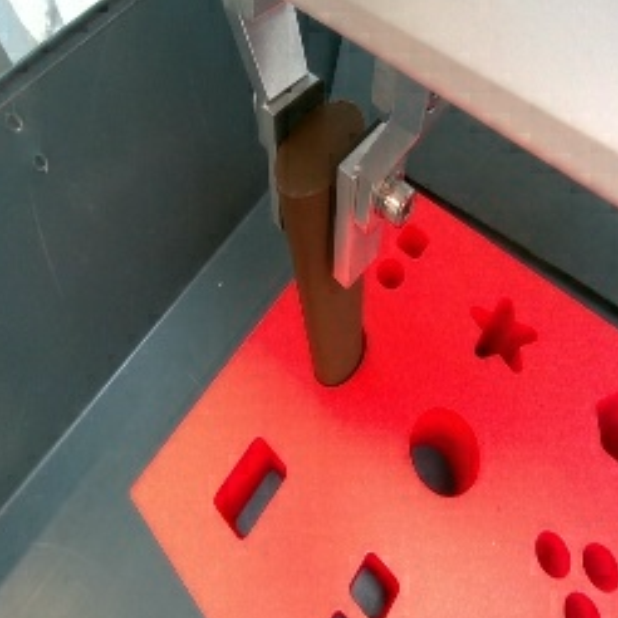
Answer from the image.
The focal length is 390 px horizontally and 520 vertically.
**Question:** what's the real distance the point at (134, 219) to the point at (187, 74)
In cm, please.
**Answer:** Roughly 8.6cm in a straight line.

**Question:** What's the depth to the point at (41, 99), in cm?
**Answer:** Roughly 21.8cm.

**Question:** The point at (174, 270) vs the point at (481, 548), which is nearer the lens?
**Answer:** The point at (481, 548) is closest.

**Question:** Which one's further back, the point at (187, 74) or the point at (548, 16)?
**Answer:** the point at (187, 74)

